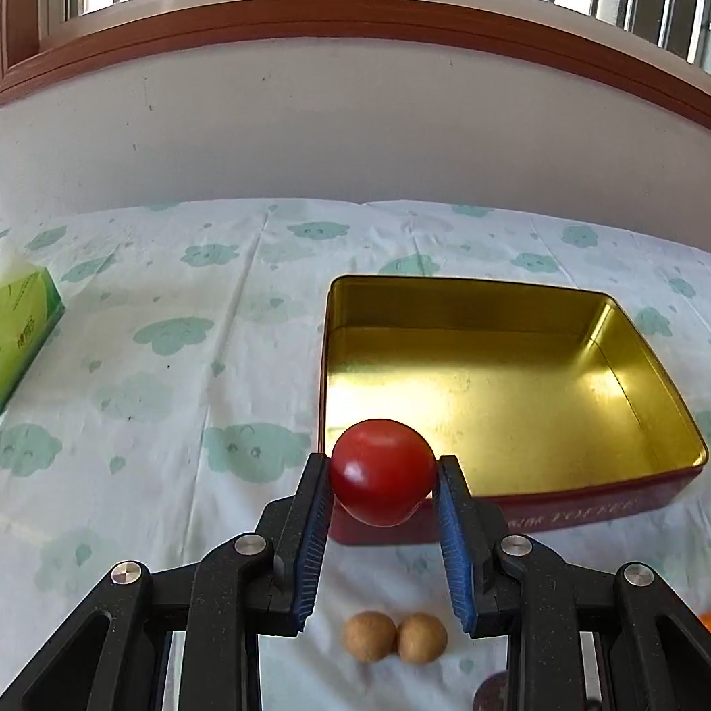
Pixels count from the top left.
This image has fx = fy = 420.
vertically in the picture, does the red tomato at x=380, y=462 go down or up to reach the dark wrinkled fruit at x=489, y=703?
Answer: Down
Seen from the wrist camera, is moving the dark wrinkled fruit at x=489, y=703 toward the red tomato at x=380, y=462 a move to the right or to the left?
Answer: Left
Robot gripper fingers open to 40 millimetres: is the red tomato at x=380, y=462 too wide to fit between them? (Y/N)
Answer: N
